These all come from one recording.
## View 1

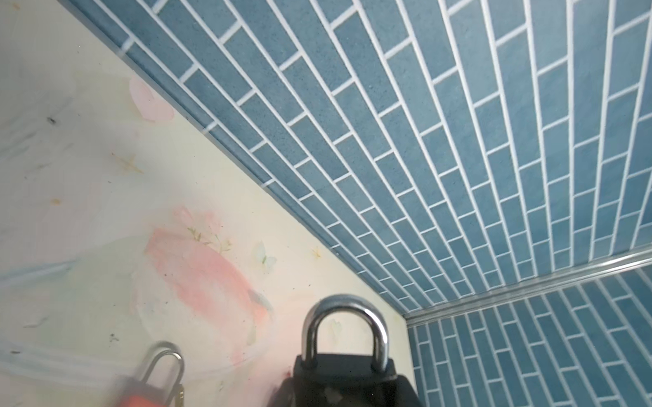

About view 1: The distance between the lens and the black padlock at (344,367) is 8.2 cm.
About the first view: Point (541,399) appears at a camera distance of 58.6 cm.
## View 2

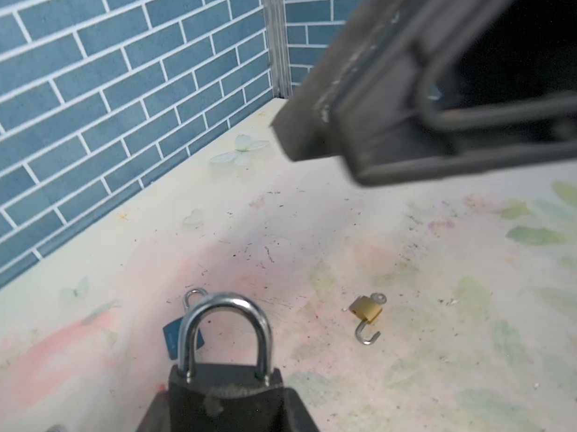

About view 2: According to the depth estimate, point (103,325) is 34.3 cm from the camera.
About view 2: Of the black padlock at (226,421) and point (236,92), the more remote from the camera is point (236,92).
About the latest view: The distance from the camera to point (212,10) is 59.4 cm.
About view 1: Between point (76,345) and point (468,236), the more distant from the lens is point (468,236).
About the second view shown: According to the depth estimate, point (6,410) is 27.5 cm from the camera.
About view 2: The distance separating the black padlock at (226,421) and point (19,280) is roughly 51.3 cm.
